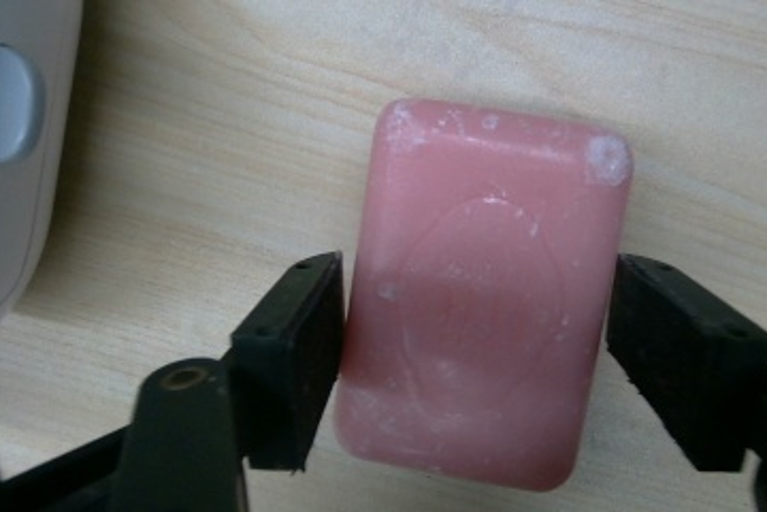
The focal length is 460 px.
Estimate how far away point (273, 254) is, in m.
0.12
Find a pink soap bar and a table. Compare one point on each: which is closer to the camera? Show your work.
Pink soap bar: pixel (482, 293), depth ≈ 8.3 cm
Table: pixel (733, 97), depth ≈ 11.4 cm
Compare the depths: 8.3 < 11.4
Closer: pink soap bar
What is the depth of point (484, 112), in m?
0.08
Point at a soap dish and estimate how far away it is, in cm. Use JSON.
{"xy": [20, 137], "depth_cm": 9.2}
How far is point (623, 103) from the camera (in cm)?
11.6
